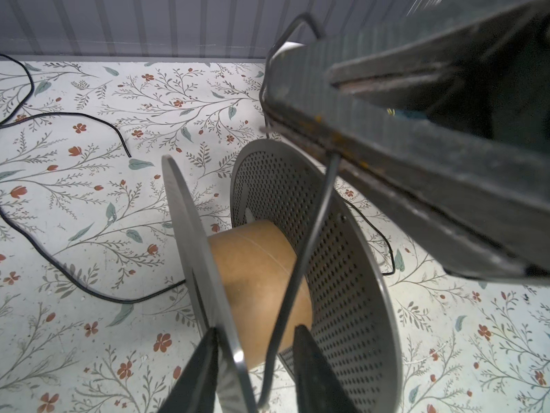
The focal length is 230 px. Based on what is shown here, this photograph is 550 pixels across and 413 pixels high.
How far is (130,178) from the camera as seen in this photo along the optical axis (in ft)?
0.95

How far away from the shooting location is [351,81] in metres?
0.07

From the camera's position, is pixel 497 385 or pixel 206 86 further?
pixel 206 86

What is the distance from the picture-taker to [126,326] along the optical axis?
0.22 meters

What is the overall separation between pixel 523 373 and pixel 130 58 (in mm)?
743

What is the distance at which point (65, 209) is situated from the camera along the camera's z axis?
0.25 meters

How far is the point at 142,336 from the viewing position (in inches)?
8.61

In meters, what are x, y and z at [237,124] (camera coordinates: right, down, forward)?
(-0.066, -0.131, 0.396)

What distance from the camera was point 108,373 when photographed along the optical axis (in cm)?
19.8

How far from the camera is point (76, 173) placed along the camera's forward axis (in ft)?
0.89

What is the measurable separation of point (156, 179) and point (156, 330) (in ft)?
0.57

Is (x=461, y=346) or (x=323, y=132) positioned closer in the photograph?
(x=323, y=132)

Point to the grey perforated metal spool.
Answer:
(257, 272)

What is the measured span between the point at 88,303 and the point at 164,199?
131 millimetres

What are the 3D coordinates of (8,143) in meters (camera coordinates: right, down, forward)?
(-0.335, -0.075, 0.263)

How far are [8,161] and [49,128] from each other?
0.201 feet

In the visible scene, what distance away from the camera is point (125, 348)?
0.688 ft
